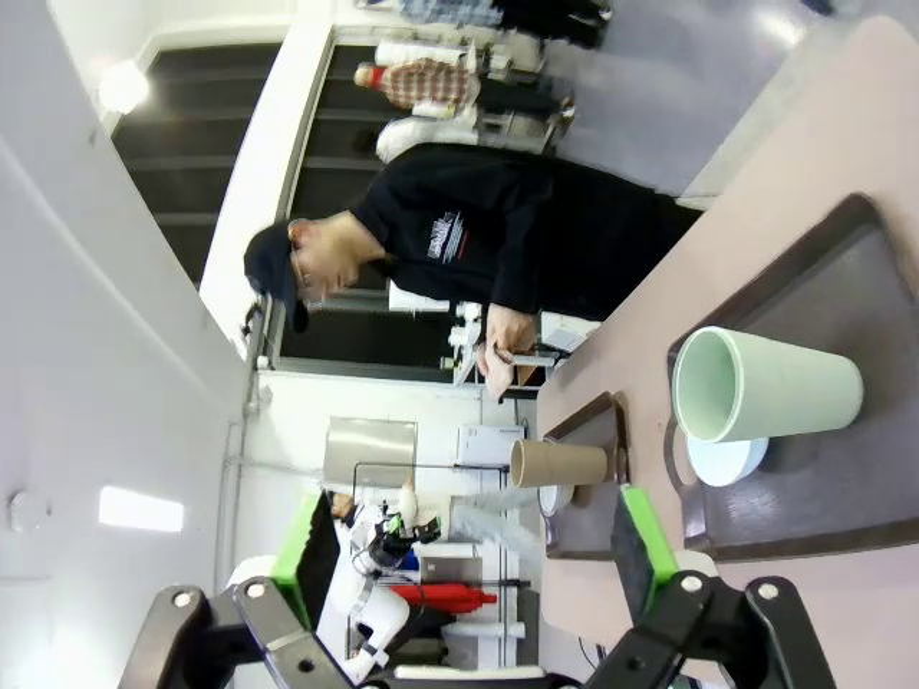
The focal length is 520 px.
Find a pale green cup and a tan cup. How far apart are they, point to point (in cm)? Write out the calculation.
Pale green cup: pixel (744, 386), depth ≈ 31.2 cm
Tan cup: pixel (537, 462), depth ≈ 83.5 cm
Difference across the image ≈ 16.8 cm
Depth difference = 83.5 - 31.2 = 52.3 cm
Total distance = √(difference across the image² + depth difference²) = √(16.8² + 52.3²) = 54.9 cm
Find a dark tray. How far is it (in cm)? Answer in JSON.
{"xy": [837, 491], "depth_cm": 37.0}
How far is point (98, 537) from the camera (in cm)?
173.7
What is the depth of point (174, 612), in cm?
8.3
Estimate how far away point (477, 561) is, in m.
4.17
